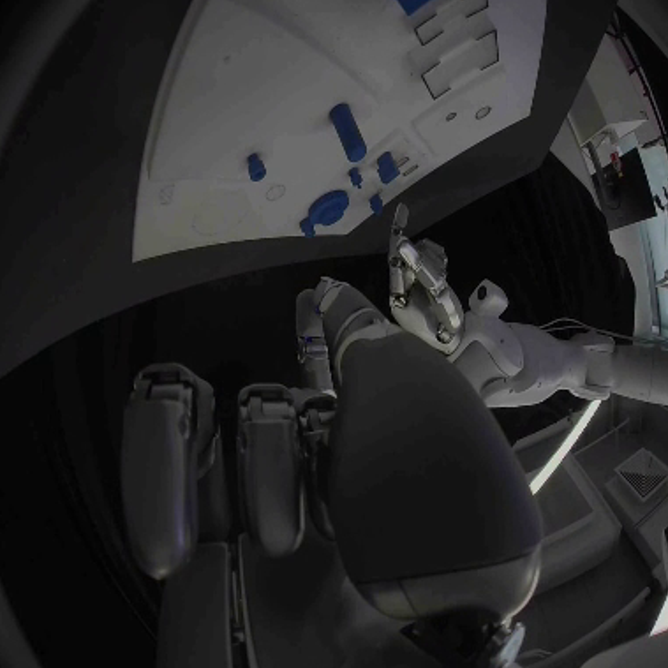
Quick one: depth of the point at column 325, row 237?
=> 46.3 cm
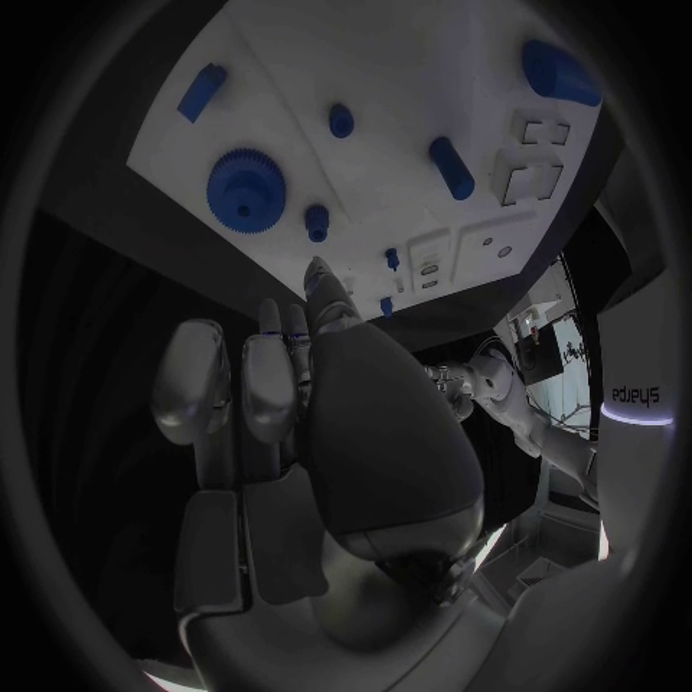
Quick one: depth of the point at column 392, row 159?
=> 10.9 cm
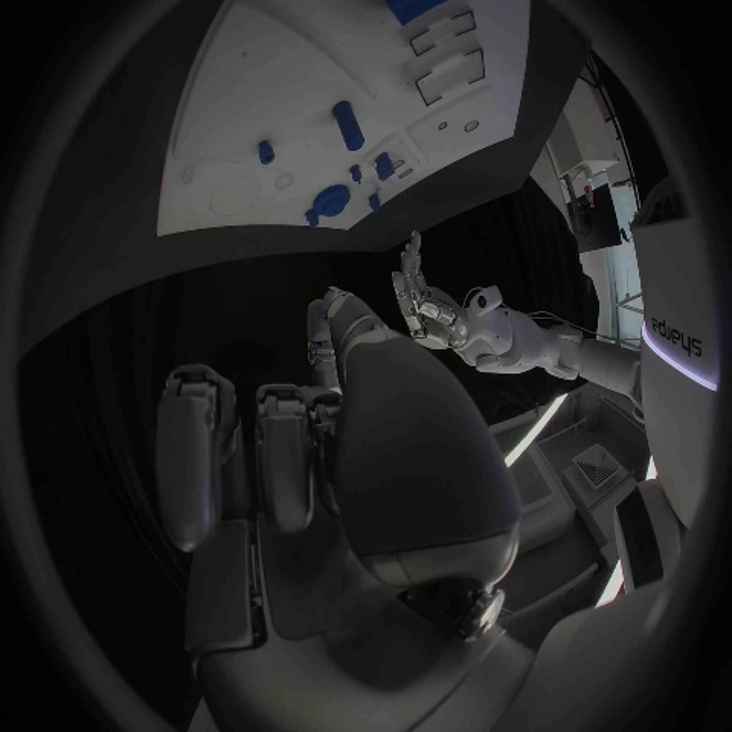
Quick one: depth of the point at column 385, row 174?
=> 22.4 cm
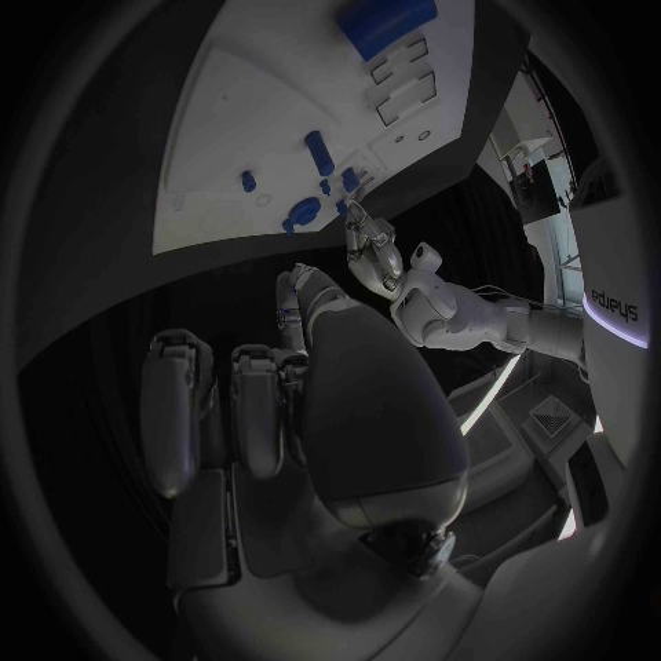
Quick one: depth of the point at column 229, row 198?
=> 18.8 cm
